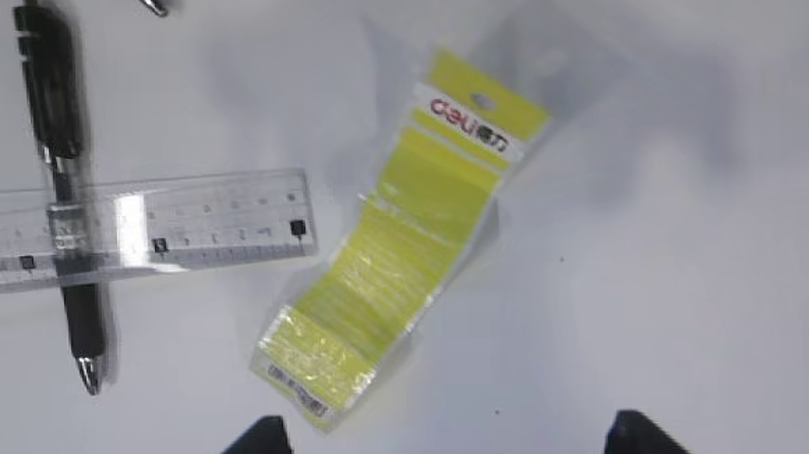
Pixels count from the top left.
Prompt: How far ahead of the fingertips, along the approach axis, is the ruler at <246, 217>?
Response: 132 mm

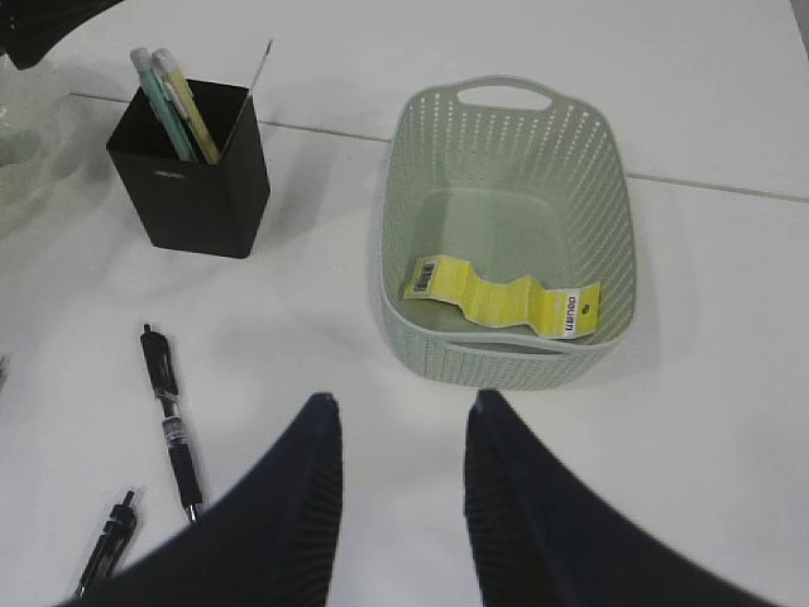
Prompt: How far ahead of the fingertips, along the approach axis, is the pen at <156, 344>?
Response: 265 mm

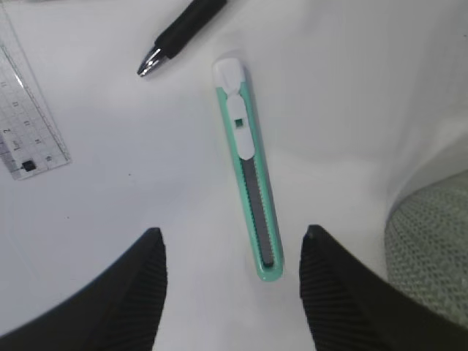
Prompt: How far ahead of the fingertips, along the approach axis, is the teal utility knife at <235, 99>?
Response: 77 mm

